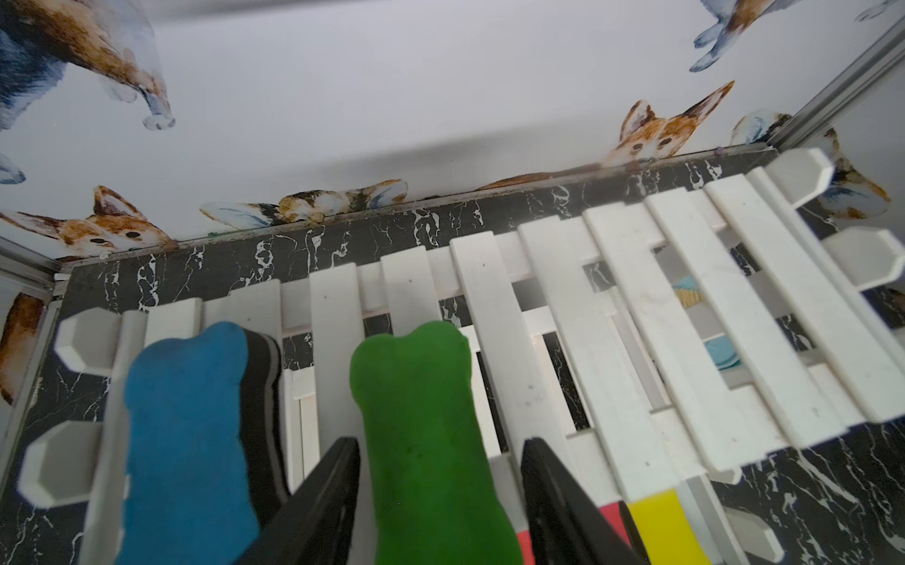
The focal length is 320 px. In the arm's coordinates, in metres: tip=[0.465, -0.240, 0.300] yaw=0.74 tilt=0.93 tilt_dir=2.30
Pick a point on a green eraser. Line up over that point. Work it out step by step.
Green eraser: pixel (421, 430)
Where the gripper would land: (443, 454)
Gap right in the picture ≈ -0.006 m
Gap up in the picture ≈ 0.005 m
Picture right, in the arm's axes = (cos(yaw), sin(yaw)) = (cos(0.74), sin(0.74)) = (0.738, 0.674)
Picture up, in the arm's axes = (-sin(yaw), cos(yaw)) = (-0.674, 0.738)
Move = gap right × picture right + gap up × picture up = -0.006 × (0.738, 0.674) + 0.005 × (-0.674, 0.738) = (-0.008, 0.000) m
Target = tip + move = (0.465, -0.240) + (-0.008, 0.000) = (0.457, -0.240) m
Length of the move = √((-0.008)² + 0.000²) = 0.008 m
Lined up before moving (within 0.02 m)? 0.008 < 0.02, so yes
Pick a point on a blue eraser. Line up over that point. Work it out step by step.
Blue eraser: pixel (186, 430)
Where the gripper would land: (443, 454)
Gap right in the picture ≈ -0.072 m
Gap up in the picture ≈ 0.005 m
Picture right, in the arm's axes = (cos(yaw), sin(yaw)) = (cos(0.74), sin(0.74)) = (0.738, 0.674)
Picture up, in the arm's axes = (-sin(yaw), cos(yaw)) = (-0.674, 0.738)
Move = gap right × picture right + gap up × picture up = -0.072 × (0.738, 0.674) + 0.005 × (-0.674, 0.738) = (-0.057, -0.045) m
Target = tip + move = (0.465, -0.240) + (-0.057, -0.045) = (0.408, -0.285) m
Length of the move = √((-0.057)² + (-0.045)²) = 0.073 m
Lined up before moving (within 0.02 m)? 0.073 ≥ 0.02, so no
